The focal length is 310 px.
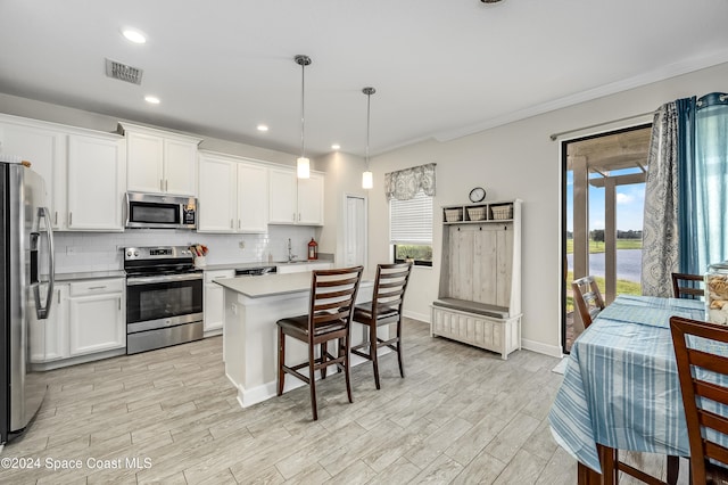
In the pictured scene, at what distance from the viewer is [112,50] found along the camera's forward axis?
2.45m

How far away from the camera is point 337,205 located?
523 cm

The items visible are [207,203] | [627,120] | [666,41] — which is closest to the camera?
[666,41]

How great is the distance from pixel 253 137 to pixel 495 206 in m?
3.56

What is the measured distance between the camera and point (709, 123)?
2.43 m

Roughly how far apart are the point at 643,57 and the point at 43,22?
14.8 feet

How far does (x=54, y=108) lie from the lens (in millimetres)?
3447

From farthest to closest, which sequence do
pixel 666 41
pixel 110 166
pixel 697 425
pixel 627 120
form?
pixel 110 166, pixel 627 120, pixel 666 41, pixel 697 425

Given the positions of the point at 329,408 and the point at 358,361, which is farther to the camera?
the point at 358,361

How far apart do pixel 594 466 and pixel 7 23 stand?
419 cm

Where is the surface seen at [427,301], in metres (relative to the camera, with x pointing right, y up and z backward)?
(0.98, -0.91, -4.78)

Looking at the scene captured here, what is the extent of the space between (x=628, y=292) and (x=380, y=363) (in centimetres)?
269

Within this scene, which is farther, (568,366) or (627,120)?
(627,120)

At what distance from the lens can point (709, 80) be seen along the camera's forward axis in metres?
2.53

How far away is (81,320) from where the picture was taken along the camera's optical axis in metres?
3.15

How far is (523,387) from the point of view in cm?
273

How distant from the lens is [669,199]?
8.59ft

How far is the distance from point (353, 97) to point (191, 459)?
331 cm

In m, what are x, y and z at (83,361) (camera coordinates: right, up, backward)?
(-2.94, -1.24, -3.23)

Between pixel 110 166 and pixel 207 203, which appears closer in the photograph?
pixel 110 166

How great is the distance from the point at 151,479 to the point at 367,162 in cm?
456

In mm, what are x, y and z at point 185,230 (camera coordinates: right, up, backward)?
(-2463, 165, -4273)

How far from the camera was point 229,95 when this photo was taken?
3.25 meters
